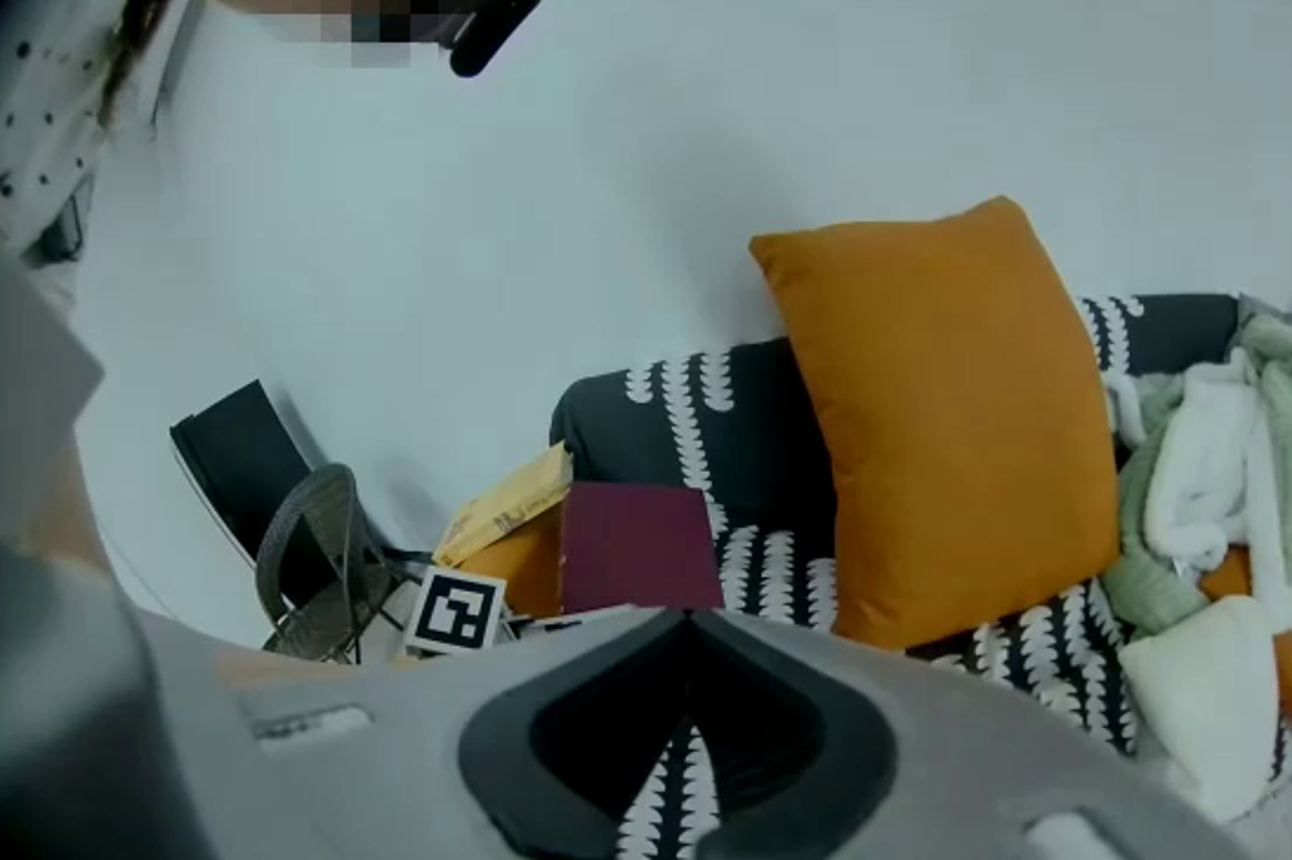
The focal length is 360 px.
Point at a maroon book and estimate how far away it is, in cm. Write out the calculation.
Location: (635, 545)
Edges: (562, 547), (710, 547)
Size in pixels = 710 - 562 = 148 px
Physical size ≈ 15.6 cm
Distance = focal length · physical size / size in pixels = 360 · 15.6 / 148 = 37.9 cm
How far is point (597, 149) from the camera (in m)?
0.44
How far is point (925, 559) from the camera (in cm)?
30.5
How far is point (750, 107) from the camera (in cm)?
37.5
